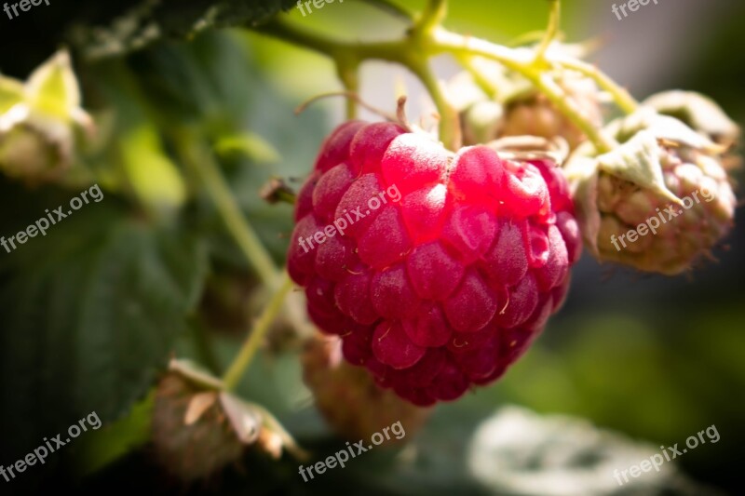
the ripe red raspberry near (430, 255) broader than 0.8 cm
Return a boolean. True
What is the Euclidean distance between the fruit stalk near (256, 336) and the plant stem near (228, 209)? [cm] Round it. The distance is about 2 cm.
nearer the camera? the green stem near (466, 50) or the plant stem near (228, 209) Should be the green stem.
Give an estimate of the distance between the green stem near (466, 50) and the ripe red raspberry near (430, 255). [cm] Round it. approx 2 cm
